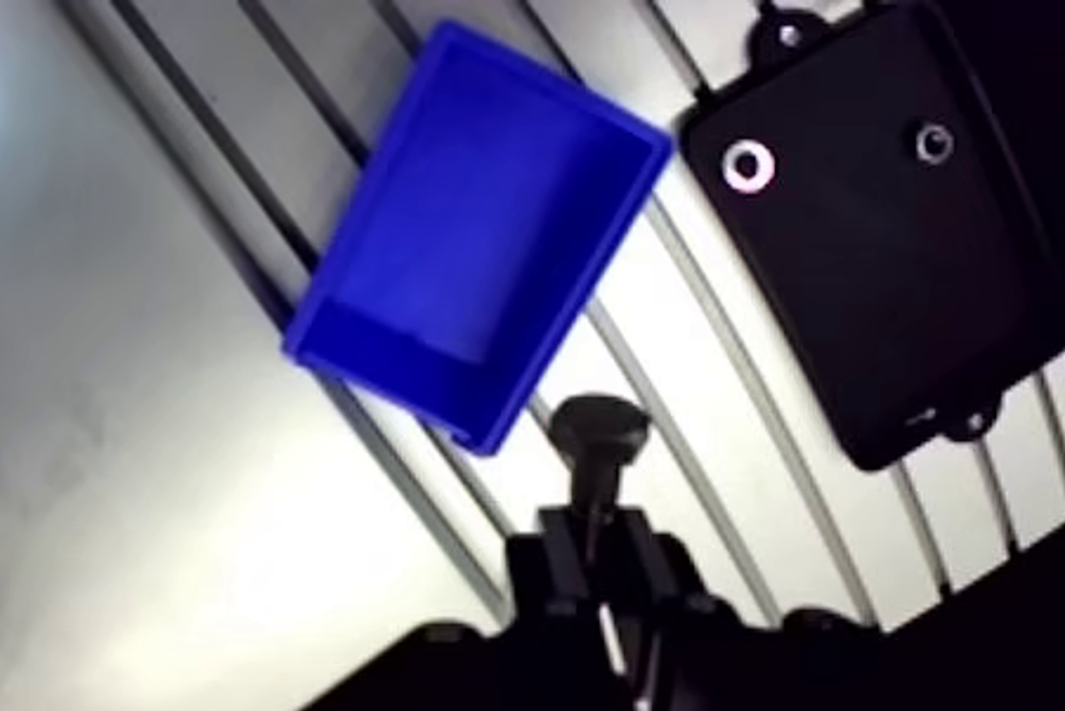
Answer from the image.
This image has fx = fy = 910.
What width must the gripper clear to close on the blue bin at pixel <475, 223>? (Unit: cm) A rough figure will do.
approximately 10 cm
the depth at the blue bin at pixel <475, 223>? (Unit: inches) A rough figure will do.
approximately 16 in
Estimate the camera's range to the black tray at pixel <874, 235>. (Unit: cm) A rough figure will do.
approximately 39 cm
